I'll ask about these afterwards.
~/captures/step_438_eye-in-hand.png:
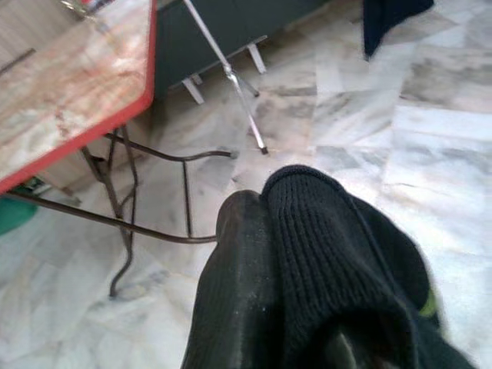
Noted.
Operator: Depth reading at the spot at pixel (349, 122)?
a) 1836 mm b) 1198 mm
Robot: b
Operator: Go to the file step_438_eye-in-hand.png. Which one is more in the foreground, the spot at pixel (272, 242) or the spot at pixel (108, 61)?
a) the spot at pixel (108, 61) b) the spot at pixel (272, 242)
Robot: b
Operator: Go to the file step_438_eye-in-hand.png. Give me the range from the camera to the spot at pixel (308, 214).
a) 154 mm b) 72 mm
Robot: b
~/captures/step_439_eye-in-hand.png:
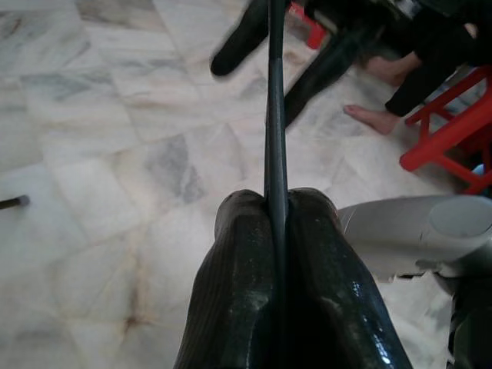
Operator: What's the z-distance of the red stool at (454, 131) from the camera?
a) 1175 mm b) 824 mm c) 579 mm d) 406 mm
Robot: a
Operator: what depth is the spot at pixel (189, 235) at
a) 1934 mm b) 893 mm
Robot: b
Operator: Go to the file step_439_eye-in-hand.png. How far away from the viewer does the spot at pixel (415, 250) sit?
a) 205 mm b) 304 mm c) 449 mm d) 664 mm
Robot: b
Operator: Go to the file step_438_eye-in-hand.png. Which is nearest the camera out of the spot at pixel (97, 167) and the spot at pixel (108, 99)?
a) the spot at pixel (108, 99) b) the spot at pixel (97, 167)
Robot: a
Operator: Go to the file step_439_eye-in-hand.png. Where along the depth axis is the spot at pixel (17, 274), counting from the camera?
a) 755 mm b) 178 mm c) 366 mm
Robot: a
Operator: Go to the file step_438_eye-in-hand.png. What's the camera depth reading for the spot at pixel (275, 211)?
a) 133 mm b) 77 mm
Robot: b
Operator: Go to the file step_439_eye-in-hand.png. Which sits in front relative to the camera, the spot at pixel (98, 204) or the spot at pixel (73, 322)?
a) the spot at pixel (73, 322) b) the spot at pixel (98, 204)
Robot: a
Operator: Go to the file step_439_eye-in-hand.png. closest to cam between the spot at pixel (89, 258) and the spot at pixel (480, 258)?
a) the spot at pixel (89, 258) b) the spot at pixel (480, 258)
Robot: b
